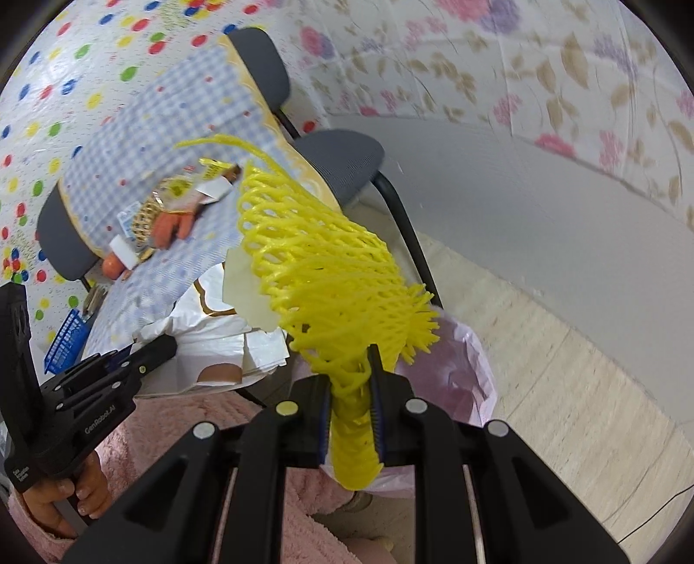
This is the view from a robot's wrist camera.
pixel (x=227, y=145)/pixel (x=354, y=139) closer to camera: Pixel (x=354, y=139).
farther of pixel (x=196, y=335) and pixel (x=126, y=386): Pixel (x=196, y=335).
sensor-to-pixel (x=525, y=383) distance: 48 cm.
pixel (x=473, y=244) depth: 67 cm.
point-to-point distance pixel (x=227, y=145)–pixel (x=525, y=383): 87 cm.
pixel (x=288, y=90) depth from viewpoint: 47 cm.
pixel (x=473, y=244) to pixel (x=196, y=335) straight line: 69 cm.
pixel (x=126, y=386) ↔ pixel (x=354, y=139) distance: 40 cm.
